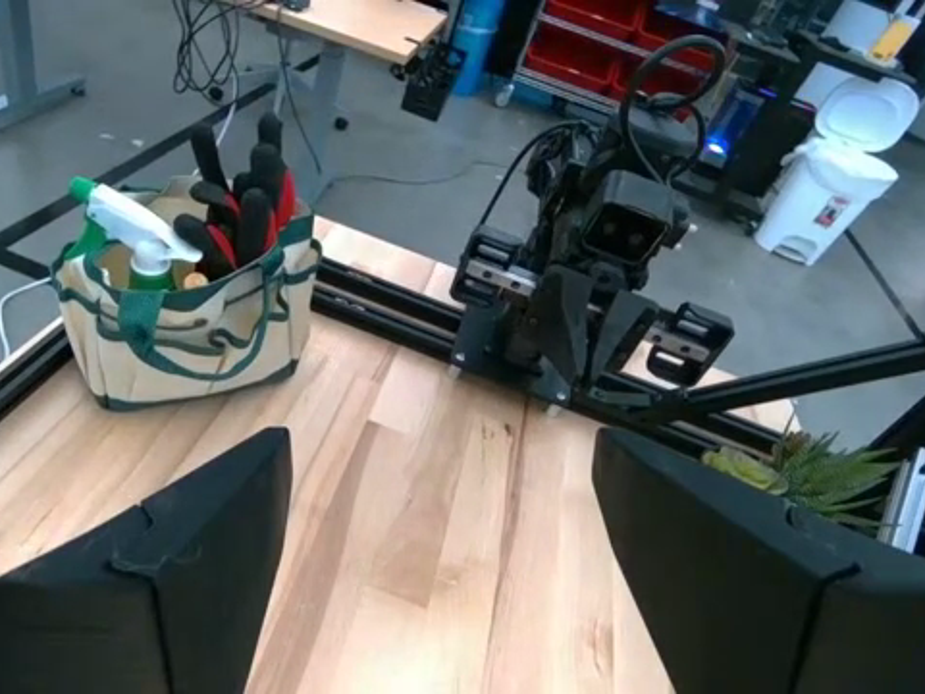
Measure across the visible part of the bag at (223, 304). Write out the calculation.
True span ≈ 18.7 cm
Endpoints: (67, 333), (312, 288)
Span in pixels = √((312 − 67)² + (333 − 288)²) = 249 px
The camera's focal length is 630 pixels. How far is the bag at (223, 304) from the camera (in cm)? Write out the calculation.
Distance from the camera = focal length × true span ÷ span in pixels = 630 × 18.7 ÷ 249 = 47.3 cm
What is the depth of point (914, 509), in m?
0.56
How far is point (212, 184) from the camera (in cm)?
45.4
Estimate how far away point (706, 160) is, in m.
3.81
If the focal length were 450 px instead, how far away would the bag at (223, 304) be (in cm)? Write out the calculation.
Distance from the camera = focal length × true span ÷ span in pixels = 450 × 18.7 ÷ 249 = 33.8 cm
